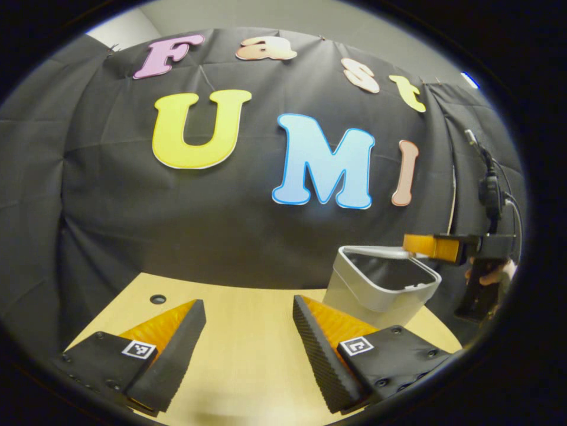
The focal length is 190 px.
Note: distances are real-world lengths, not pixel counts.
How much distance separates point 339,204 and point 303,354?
52.8 centimetres

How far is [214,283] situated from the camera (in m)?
0.623

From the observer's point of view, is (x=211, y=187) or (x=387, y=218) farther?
(x=387, y=218)

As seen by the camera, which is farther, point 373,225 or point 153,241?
point 373,225

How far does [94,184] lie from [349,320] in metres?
0.871

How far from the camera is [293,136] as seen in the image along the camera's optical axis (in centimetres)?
56.7

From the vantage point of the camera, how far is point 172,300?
0.490m

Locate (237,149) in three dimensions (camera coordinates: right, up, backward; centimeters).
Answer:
(-13.5, 22.5, -54.8)

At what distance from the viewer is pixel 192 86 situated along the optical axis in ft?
1.580

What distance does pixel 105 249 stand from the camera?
0.506 metres

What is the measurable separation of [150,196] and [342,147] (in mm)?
681

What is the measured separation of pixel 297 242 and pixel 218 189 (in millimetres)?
327

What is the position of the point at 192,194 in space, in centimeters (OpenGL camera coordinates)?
(-28.5, 6.7, -54.4)

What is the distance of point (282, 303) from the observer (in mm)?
601

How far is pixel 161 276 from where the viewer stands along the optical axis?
1.898 feet

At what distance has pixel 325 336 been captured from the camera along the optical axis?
0.285 ft

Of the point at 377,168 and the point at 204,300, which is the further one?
the point at 377,168

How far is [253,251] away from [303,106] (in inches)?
23.28

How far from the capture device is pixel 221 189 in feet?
1.833

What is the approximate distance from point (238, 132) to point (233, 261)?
0.489 meters

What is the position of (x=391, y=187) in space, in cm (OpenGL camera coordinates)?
(43.3, 11.2, -65.5)
